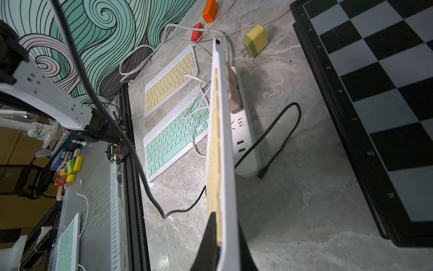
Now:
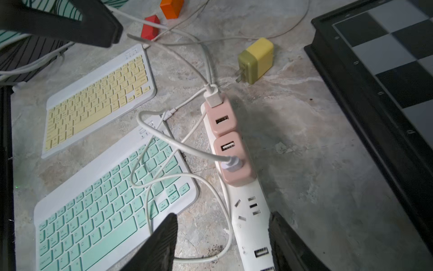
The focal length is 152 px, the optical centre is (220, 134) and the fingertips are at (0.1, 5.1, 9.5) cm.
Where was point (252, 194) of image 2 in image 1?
[240, 116]
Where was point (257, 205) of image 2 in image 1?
[242, 122]
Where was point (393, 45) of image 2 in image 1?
[338, 12]
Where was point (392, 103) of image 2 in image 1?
[324, 52]
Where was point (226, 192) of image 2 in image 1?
[228, 118]
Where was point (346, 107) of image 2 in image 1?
[309, 61]
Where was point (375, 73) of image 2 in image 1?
[320, 34]
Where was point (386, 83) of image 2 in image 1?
[324, 40]
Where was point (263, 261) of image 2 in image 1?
[240, 146]
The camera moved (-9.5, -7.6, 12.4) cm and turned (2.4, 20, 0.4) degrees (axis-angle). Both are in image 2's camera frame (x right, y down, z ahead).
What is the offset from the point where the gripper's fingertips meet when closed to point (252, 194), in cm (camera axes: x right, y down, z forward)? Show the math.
Match in image 1: (240, 116)
Lens distortion: small, but non-square pixels can throw off triangulation
Depth ≈ 15.8 cm
Right of the camera ≈ 3.4 cm
Down from the camera ≈ 5.8 cm
From the fingertips = (right, down, depth) - fingertips = (3.4, 5.8, 15.8) - (0.1, 5.1, 9.5) = (3.3, 0.7, 6.3) cm
Between the fingers? no
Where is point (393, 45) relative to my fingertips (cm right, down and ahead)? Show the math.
Match in image 1: (338, 12)
Lens distortion: small
Corrected for the turn = (338, 12) rotated by (-2.4, -20, -0.4) degrees = (266, 41)
Disparity in x = 266 - 393 = -127 px
Pixels from centre = 266 - 220 = 46 px
Depth = (focal length * move right - pixels from centre * move ahead) / disparity = (152 * (-9.5) - 46 * 12.4) / (-127) = (-1444 - 570.4) / (-127) = -2014.4 / (-127) = 15.9 cm
Right of the camera ≈ 18.2 cm
Down from the camera ≈ -8.7 cm
From the fingertips = (right, down, depth) - fingertips = (18.2, -8.7, 15.9) - (0.1, 5.1, 9.5) = (18.1, -13.8, 6.4) cm
Between the fingers? no
